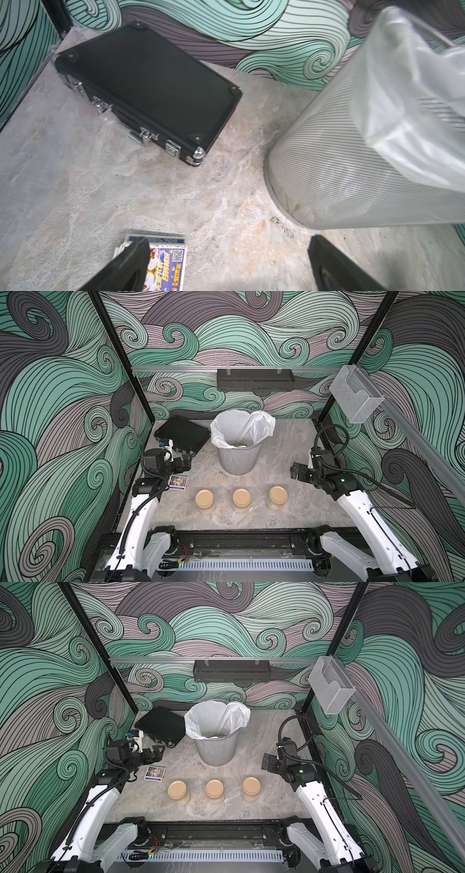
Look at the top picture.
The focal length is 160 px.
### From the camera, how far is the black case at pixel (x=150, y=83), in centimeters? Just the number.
30.8

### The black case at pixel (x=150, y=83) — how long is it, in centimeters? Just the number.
29.8

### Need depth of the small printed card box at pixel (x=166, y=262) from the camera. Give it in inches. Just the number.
9.4

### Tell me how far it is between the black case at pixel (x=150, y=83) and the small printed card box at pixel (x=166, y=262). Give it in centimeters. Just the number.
28.5

